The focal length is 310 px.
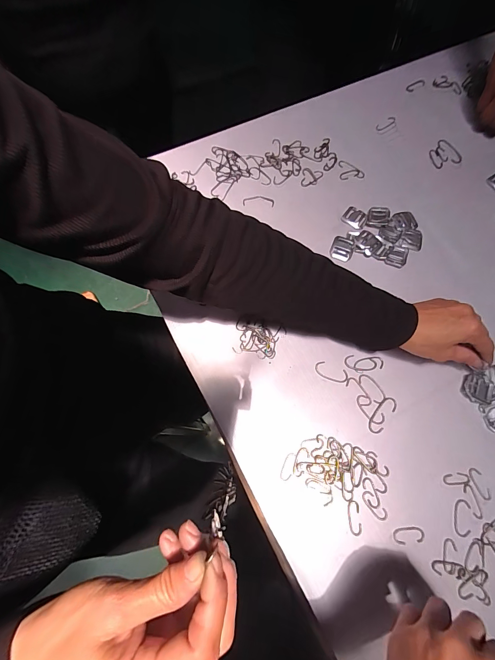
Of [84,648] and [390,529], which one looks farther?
[390,529]

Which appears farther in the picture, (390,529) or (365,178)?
(365,178)

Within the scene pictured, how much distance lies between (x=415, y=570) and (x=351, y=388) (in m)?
0.19

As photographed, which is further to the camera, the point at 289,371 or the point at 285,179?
the point at 285,179

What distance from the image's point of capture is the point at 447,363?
37.8 centimetres

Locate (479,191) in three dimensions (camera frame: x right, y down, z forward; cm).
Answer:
(36.5, -21.7, 47.0)

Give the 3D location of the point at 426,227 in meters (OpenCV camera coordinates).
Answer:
(0.264, -0.149, 0.441)

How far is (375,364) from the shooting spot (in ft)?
1.24

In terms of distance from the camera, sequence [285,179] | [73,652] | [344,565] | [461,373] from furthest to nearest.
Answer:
[285,179] > [461,373] > [344,565] > [73,652]

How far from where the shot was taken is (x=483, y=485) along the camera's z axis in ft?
1.10

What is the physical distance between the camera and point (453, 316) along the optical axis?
313mm

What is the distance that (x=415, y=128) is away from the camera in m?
0.51

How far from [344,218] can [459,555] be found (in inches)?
16.92

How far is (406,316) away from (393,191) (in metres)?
0.23

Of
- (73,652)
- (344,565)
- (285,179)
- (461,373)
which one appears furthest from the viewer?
(285,179)

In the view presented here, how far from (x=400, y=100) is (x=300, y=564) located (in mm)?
708

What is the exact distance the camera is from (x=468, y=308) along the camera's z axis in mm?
315

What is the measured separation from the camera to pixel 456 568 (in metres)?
0.31

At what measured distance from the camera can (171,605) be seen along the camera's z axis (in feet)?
0.58

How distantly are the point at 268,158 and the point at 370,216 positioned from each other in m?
0.18

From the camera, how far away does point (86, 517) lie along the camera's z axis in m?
0.29

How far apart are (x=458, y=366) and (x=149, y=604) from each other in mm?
393

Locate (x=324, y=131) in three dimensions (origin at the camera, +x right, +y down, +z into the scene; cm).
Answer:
(13.0, -32.6, 50.7)
